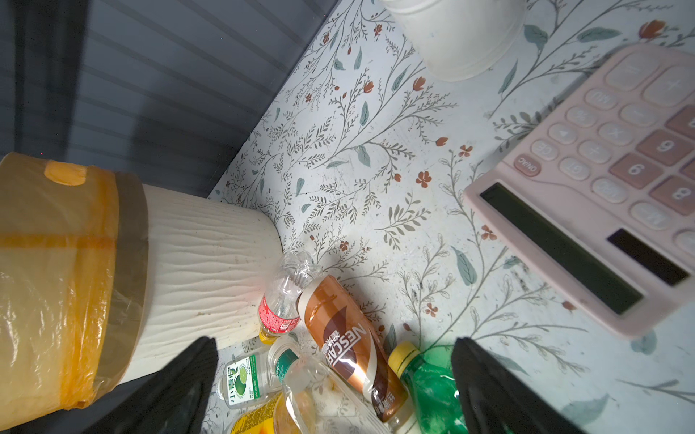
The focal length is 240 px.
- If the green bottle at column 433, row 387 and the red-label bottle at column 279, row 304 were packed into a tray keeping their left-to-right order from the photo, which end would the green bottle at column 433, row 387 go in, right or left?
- Right
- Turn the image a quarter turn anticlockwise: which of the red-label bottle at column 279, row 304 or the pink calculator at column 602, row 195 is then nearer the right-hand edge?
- The red-label bottle
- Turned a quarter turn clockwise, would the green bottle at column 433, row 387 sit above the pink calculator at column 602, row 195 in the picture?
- Yes
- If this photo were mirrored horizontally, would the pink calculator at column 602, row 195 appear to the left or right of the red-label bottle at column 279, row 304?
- Left
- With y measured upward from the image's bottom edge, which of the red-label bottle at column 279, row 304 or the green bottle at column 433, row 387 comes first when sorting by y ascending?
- The green bottle
